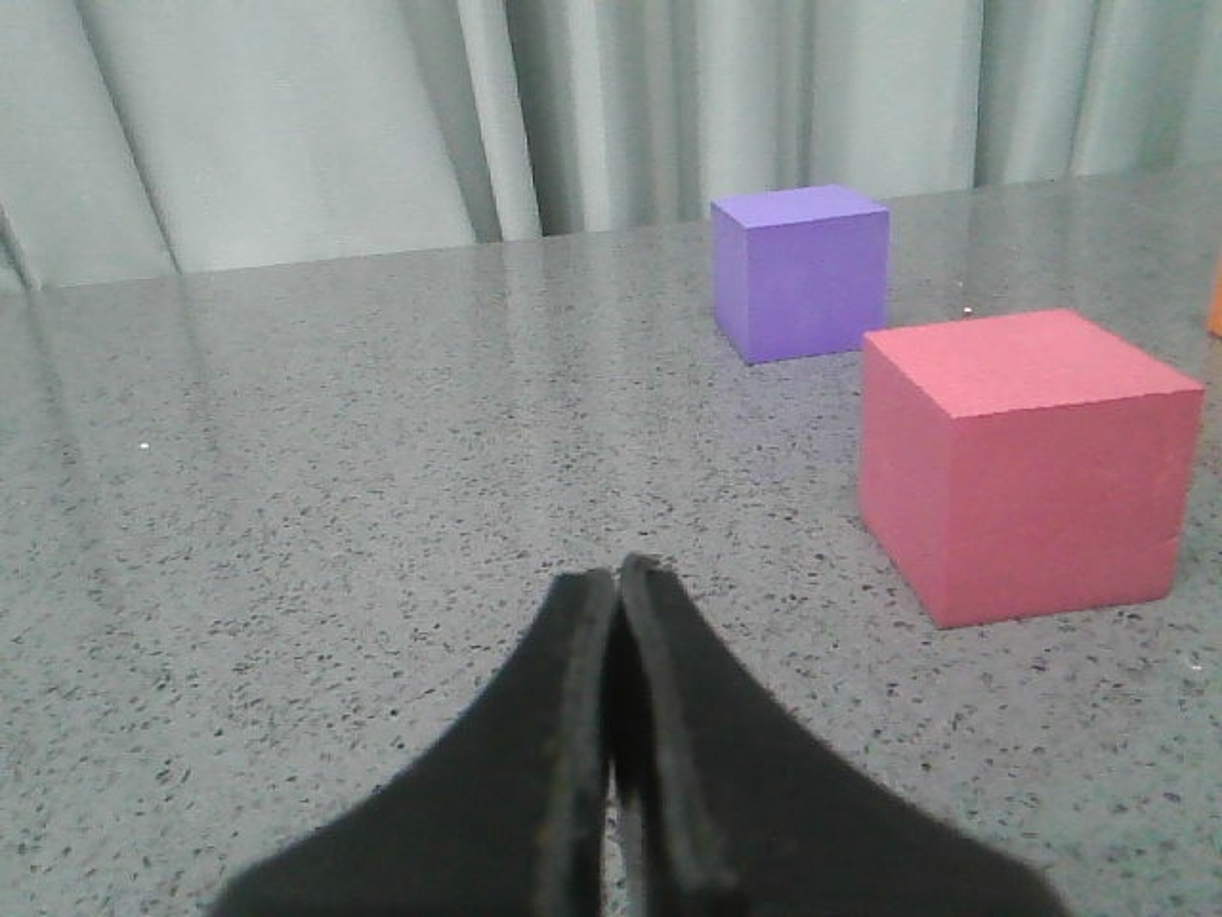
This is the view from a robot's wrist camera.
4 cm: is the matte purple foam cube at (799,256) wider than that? yes
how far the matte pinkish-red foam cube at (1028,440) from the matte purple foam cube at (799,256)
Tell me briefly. That's roughly 18.4 cm.
